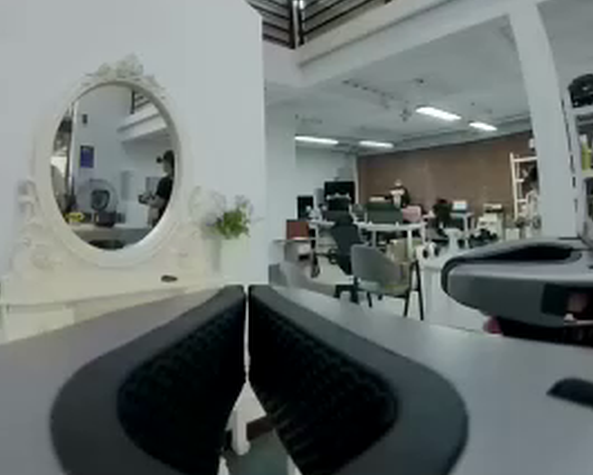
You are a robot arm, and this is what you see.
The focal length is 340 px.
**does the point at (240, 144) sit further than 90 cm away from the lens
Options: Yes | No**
Yes

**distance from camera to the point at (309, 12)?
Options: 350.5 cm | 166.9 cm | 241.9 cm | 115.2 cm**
350.5 cm

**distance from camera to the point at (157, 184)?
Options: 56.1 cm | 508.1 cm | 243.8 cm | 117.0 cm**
117.0 cm

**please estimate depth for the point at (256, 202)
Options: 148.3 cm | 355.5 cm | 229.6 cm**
148.3 cm

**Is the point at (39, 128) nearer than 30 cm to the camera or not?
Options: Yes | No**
No

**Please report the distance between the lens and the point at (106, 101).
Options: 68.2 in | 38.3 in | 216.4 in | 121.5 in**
38.3 in

